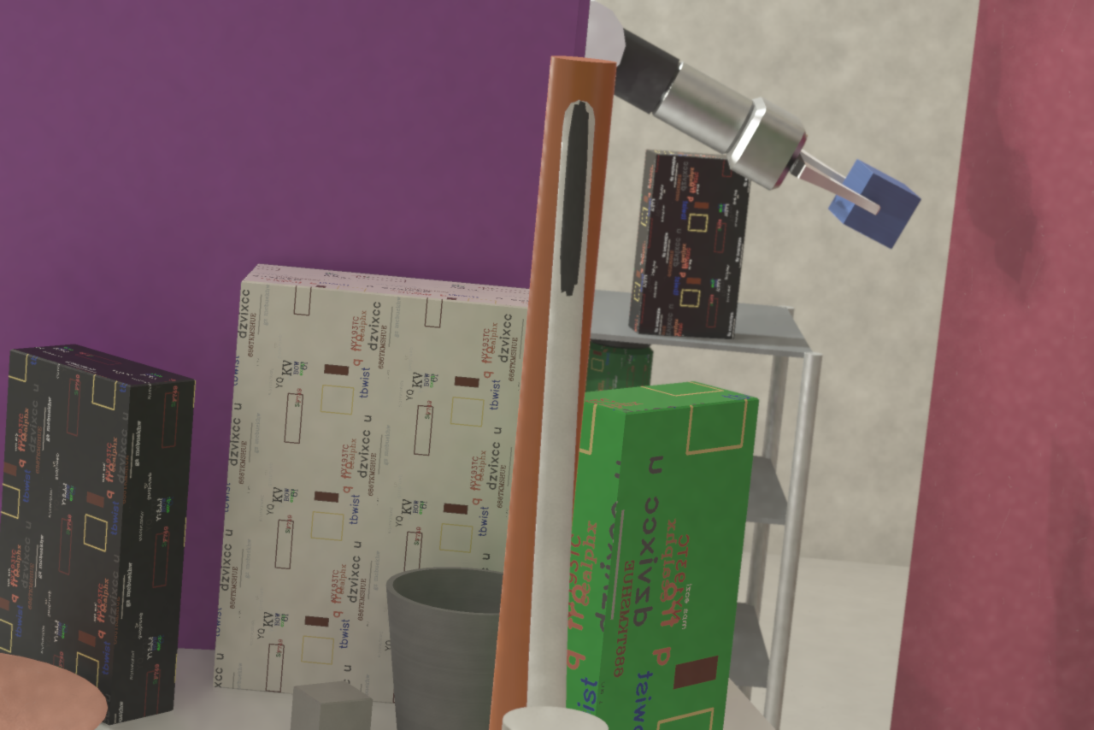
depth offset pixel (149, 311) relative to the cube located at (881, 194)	-54 cm
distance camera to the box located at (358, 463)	117 cm
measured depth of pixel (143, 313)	121 cm
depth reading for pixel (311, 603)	118 cm
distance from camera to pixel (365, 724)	111 cm
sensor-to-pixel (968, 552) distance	187 cm
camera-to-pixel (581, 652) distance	105 cm
